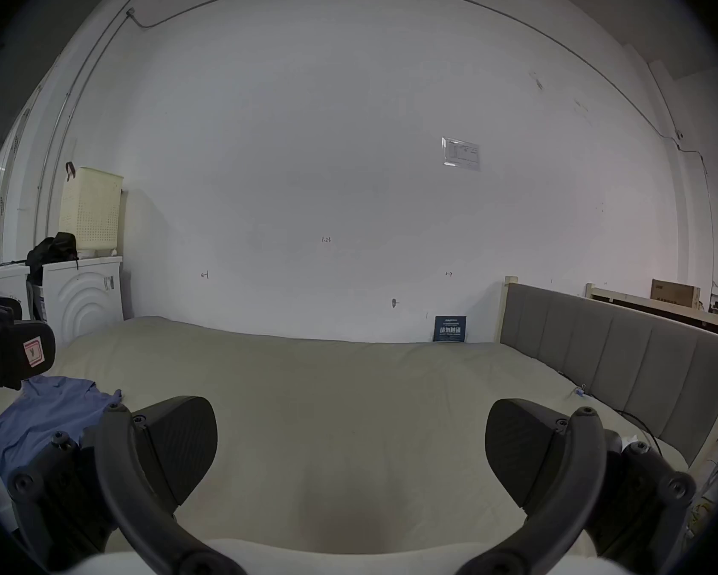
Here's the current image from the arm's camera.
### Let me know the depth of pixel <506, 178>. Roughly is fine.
About 109 cm from the camera.

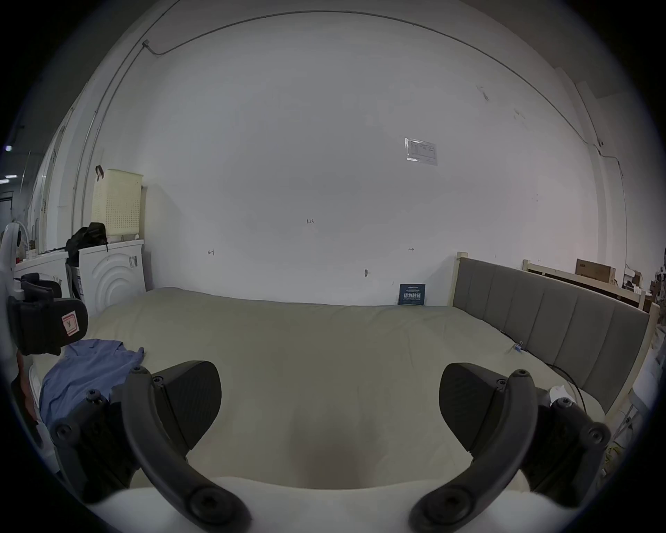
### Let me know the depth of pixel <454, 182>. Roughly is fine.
About 106 cm from the camera.

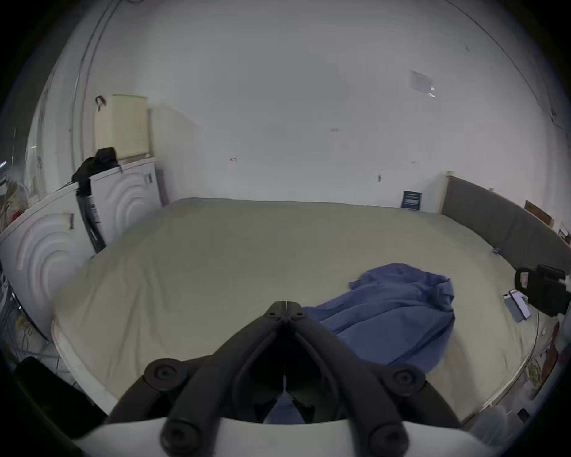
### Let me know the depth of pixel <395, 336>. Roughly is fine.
About 26 cm from the camera.

